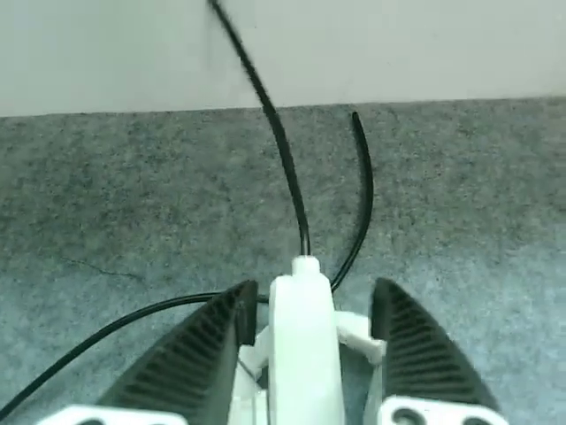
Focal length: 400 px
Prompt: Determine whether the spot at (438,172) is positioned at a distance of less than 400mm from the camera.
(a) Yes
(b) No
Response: a

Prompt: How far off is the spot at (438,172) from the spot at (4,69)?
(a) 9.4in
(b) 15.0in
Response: a

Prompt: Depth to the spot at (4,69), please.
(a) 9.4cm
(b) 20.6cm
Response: b

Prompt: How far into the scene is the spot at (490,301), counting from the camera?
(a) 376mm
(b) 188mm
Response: b

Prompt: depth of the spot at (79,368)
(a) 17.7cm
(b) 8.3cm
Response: a

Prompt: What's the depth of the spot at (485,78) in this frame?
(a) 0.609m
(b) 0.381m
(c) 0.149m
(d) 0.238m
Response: d

